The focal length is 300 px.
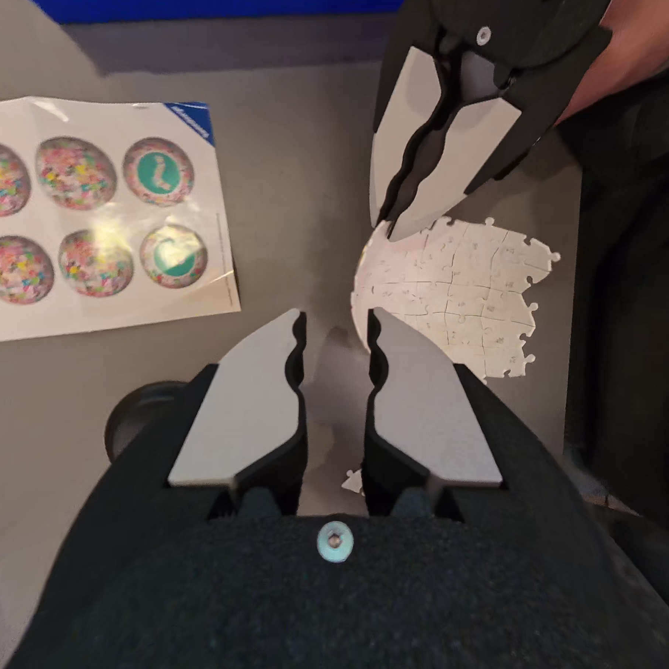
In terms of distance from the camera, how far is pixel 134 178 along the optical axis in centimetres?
21.0

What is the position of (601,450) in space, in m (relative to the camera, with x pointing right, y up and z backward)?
(0.302, -0.128, -0.331)

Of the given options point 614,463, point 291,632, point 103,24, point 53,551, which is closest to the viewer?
point 291,632

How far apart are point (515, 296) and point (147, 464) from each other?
0.754ft

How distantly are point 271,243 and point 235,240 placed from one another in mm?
27

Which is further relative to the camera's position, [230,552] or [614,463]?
[614,463]

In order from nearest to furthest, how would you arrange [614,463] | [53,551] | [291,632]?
[291,632] → [53,551] → [614,463]

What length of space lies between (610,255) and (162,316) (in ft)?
1.503

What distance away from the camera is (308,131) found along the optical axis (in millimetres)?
222

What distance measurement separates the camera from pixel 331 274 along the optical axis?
0.240 metres

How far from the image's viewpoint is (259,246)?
9.01 inches

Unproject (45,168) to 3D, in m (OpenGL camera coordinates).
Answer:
(-0.190, 0.110, -0.199)

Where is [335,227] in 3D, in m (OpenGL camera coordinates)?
(0.001, 0.086, -0.235)

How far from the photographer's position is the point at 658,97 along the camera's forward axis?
185 millimetres

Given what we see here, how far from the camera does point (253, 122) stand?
0.216m

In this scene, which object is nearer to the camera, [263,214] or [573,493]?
[573,493]

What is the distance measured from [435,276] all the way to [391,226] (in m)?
0.056

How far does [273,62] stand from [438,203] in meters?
0.163

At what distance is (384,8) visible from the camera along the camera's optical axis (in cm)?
21.4

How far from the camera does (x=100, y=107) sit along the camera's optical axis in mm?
201

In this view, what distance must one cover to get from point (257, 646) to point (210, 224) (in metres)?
0.234

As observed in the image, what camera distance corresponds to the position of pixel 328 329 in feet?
0.806

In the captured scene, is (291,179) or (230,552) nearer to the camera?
(230,552)
